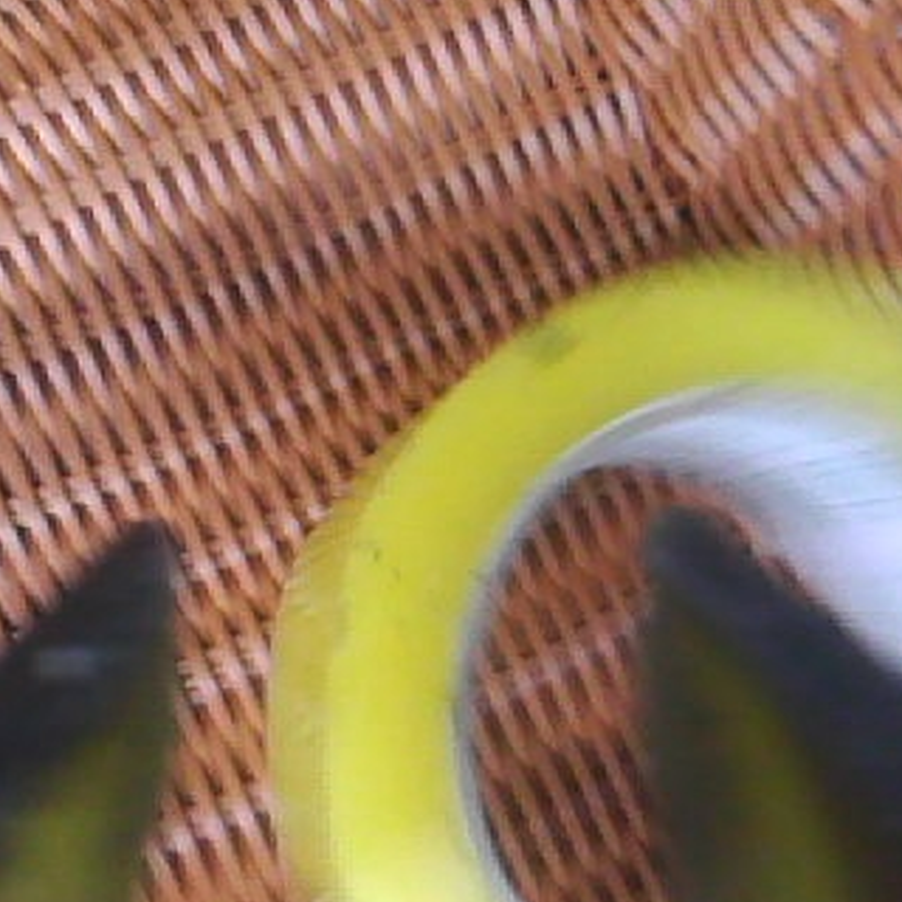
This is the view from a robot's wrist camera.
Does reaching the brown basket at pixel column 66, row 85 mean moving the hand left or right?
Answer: left
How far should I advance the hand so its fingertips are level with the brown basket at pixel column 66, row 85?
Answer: 14.5 centimetres
